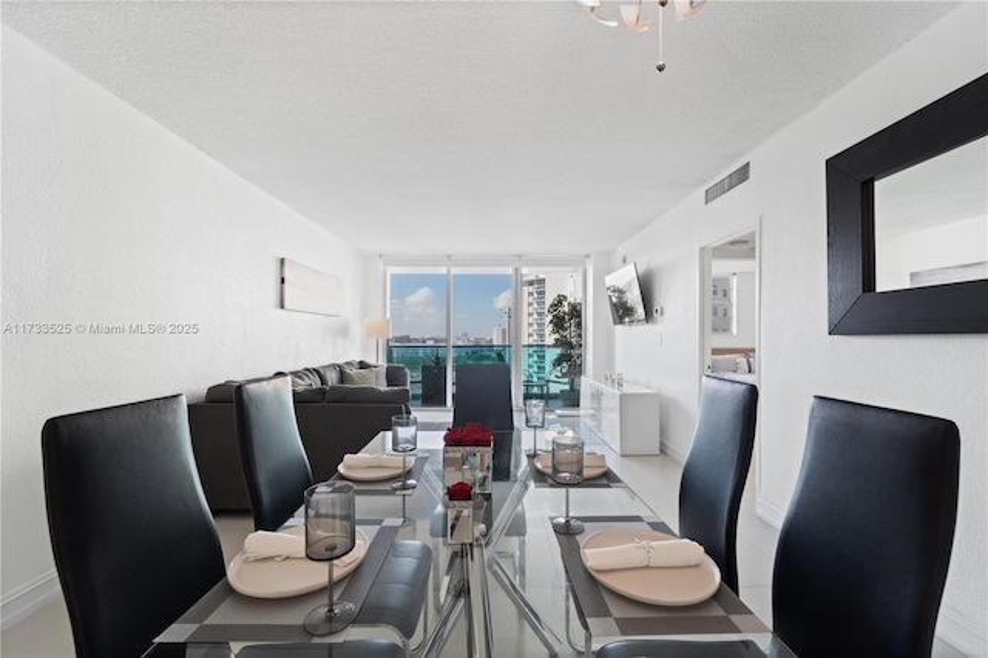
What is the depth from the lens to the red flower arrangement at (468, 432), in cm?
161.5
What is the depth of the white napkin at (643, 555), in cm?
117.0
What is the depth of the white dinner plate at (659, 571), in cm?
110.4
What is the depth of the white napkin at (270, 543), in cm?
118.7
